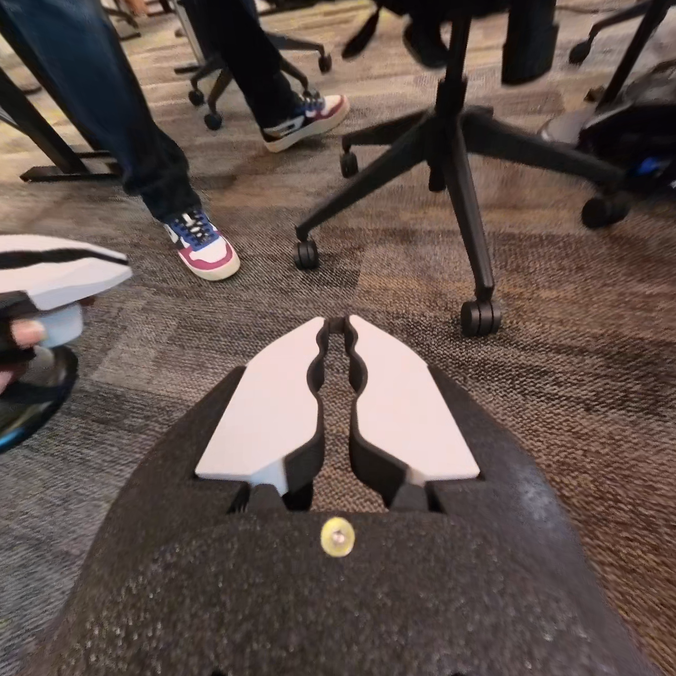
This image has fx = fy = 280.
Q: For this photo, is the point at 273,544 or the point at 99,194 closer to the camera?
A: the point at 273,544
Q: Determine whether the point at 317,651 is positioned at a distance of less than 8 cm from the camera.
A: yes
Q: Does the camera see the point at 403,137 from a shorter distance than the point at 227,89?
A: yes
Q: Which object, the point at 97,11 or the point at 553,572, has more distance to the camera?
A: the point at 97,11
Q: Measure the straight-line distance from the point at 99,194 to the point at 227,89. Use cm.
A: 91.8 cm
